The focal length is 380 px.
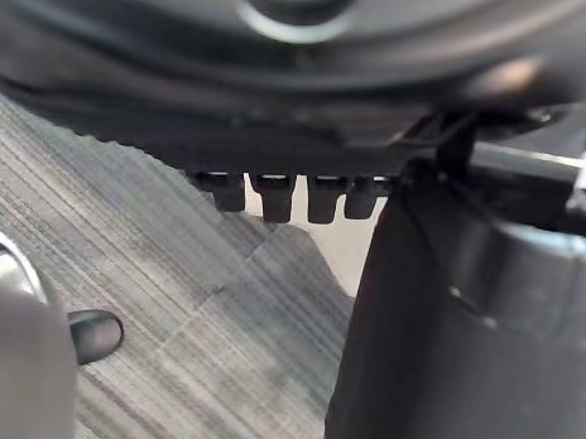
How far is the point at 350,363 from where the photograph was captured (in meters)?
0.07

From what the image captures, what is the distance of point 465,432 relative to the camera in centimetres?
4.8

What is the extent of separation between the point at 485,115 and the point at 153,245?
23.19 inches

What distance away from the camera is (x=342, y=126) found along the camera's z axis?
0.06 metres

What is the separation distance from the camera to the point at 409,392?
0.05 m

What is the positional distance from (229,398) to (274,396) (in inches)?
2.95

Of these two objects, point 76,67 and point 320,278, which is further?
point 320,278

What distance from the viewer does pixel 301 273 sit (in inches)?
25.68

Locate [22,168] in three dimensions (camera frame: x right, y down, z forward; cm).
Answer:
(-38.0, -7.1, 55.3)

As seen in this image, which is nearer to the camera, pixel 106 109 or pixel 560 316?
pixel 560 316

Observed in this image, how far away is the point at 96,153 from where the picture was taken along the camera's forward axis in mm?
584

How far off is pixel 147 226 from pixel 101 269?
88 mm

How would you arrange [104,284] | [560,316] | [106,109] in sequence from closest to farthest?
[560,316] < [106,109] < [104,284]

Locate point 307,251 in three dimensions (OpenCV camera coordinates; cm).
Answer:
(2.6, 5.8, 65.9)

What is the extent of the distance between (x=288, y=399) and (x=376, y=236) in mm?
629

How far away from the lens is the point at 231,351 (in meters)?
0.60

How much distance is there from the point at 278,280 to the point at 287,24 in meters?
0.60

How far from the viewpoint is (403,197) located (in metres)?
0.06

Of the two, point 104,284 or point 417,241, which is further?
point 104,284

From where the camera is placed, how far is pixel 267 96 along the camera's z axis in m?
0.06

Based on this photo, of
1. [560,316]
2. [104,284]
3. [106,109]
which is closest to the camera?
[560,316]

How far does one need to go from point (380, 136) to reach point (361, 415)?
0.155 ft

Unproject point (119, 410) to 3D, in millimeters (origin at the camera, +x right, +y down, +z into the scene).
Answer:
(-254, 281, 550)
